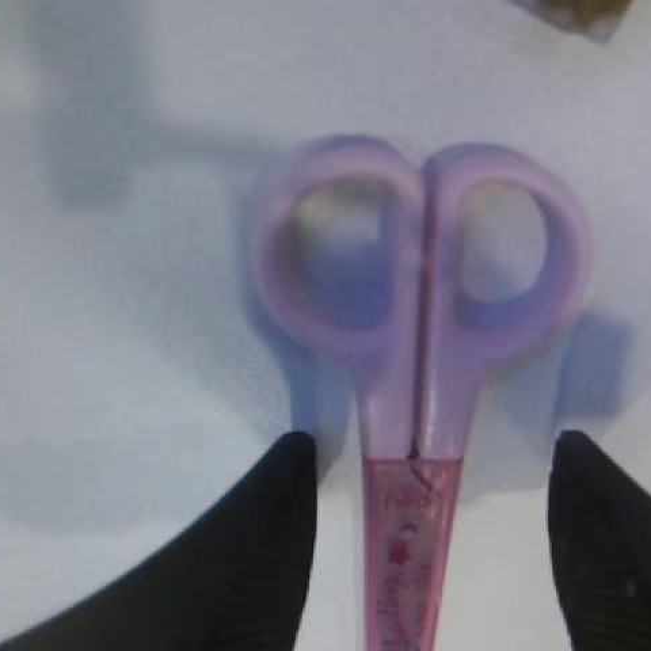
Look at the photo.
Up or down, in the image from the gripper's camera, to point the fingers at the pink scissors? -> up
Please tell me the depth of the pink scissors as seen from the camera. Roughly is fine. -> 11 cm
